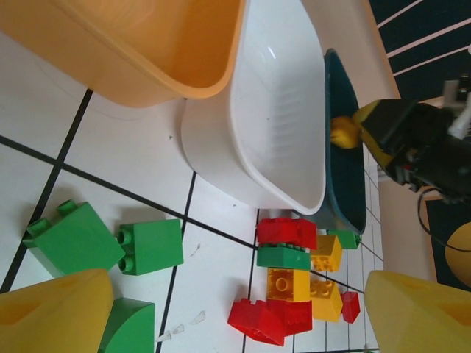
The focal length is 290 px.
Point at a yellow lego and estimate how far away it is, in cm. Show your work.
Location: (288, 284)
Opposite edges: (267, 284), (309, 286)
Apparent size = sqrt((309 - 267)^2 + (286 - 284)^2) = 42 px
Actual size: about 4.6 cm
Distance = focal length * actual size / apparent size = 290 * 4.6 / 42 = 31.8 cm
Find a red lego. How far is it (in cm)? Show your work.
Location: (252, 319)
Opposite edges: (229, 313), (283, 327)
Apparent size = sqrt((283 - 229)^2 + (327 - 313)^2) = 56 px
Actual size: about 5.1 cm
Distance = focal length * actual size / apparent size = 290 * 5.1 / 56 = 26.4 cm
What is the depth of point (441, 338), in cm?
6.2
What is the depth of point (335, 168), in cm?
47.4
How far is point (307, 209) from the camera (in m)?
0.259
